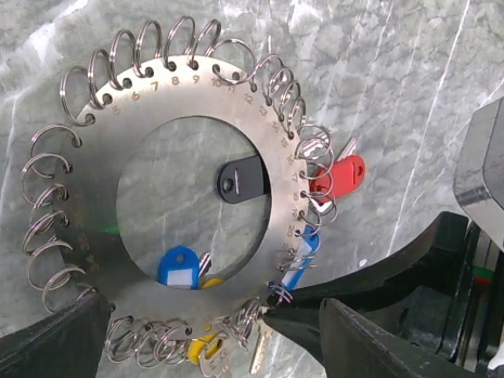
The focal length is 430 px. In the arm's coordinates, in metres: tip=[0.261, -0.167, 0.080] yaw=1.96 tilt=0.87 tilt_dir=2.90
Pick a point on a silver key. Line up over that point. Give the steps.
Silver key: pixel (214, 365)
Going straight down, the gripper lands at: (136, 265)
Error right in the image: about 0.046 m
Error up in the image: about -0.067 m
Image right, in the arm's axes = (cos(yaw), sin(yaw)) = (cos(1.96), sin(1.96)) = (-0.379, 0.925)
Image up, in the arm's axes = (-sin(yaw), cos(yaw)) = (-0.925, -0.379)
Move = error right * image right + error up * image up = 0.046 * (-0.379, 0.925) + (-0.067) * (-0.925, -0.379) = (0.045, 0.068) m
Target = tip + move = (0.261, -0.167) + (0.045, 0.068) = (0.306, -0.099) m
Distance to move = sqrt(0.045^2 + 0.068^2) = 0.082 m
Already lined up (within 0.02 m)? 0.082 >= 0.02, so no
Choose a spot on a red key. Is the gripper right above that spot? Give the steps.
Red key: pixel (349, 170)
Going straight down, the gripper lands at: (136, 265)
Error right in the image: about 0.142 m
Error up in the image: about 0.045 m
Image right, in the arm's axes = (cos(yaw), sin(yaw)) = (cos(1.96), sin(1.96)) = (-0.379, 0.925)
Image up, in the arm's axes = (-sin(yaw), cos(yaw)) = (-0.925, -0.379)
Move = error right * image right + error up * image up = 0.142 * (-0.379, 0.925) + 0.045 * (-0.925, -0.379) = (-0.095, 0.114) m
Target = tip + move = (0.261, -0.167) + (-0.095, 0.114) = (0.166, -0.053) m
Distance to move = sqrt((-0.095)^2 + 0.114^2) = 0.148 m
Lined up (within 0.02 m)? 0.148 >= 0.02, so no
